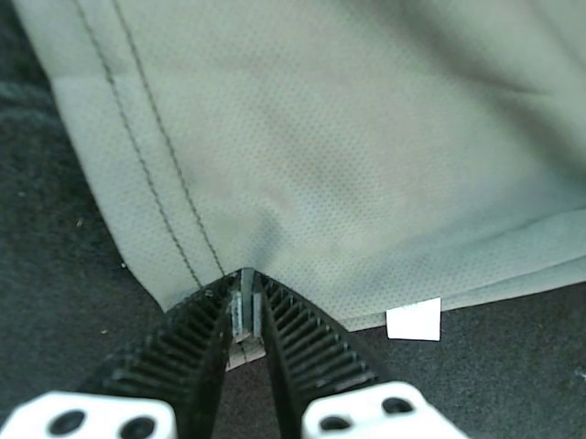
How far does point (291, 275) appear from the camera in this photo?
5.85 inches

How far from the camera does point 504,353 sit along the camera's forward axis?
0.187 meters

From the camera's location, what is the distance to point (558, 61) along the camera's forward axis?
5.45 inches

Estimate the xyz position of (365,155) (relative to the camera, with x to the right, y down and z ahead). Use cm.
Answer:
(2.6, -2.1, 14.6)

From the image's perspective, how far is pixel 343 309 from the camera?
157 millimetres

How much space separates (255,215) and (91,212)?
0.051m

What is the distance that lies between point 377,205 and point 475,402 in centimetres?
11.4

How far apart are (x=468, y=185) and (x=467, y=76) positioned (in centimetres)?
4.2

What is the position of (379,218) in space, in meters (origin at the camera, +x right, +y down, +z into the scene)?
(0.032, 0.001, 0.154)

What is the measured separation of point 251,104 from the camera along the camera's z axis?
0.136 meters

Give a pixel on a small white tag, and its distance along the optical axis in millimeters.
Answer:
(413, 321), 176 millimeters

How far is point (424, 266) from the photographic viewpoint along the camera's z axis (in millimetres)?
162

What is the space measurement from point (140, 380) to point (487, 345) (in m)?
0.156

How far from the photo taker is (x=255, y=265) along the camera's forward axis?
14.6 cm

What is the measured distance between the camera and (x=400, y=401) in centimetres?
8.3
